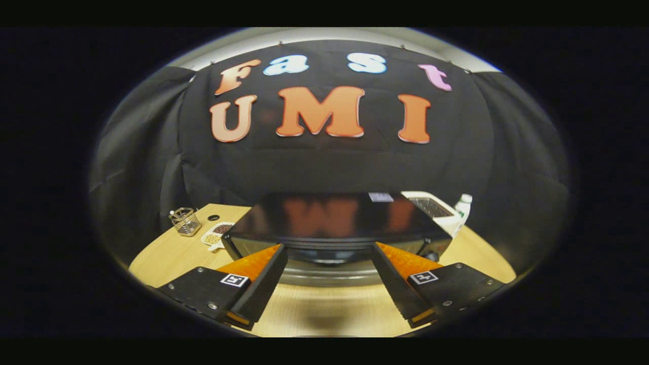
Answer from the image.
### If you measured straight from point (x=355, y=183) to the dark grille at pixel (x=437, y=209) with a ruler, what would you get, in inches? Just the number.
15.0

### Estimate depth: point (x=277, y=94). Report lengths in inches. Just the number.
22.3

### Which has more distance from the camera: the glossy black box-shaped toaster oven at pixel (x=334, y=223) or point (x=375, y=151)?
point (x=375, y=151)

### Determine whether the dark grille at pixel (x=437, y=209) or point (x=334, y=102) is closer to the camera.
dark grille at pixel (x=437, y=209)

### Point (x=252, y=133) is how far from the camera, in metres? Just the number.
0.654

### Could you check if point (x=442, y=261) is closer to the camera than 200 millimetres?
No.

